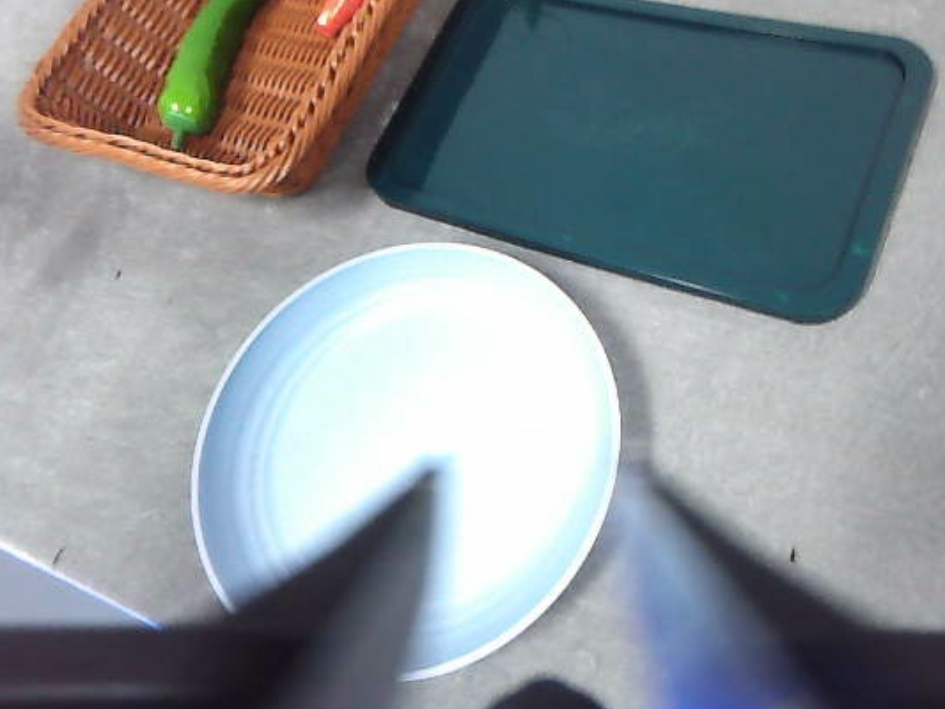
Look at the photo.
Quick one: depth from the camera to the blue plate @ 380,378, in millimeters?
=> 395 mm
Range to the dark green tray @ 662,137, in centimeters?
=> 41.3 cm
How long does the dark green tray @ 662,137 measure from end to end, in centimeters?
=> 27.1 cm
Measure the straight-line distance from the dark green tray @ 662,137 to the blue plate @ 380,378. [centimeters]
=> 18.9 cm
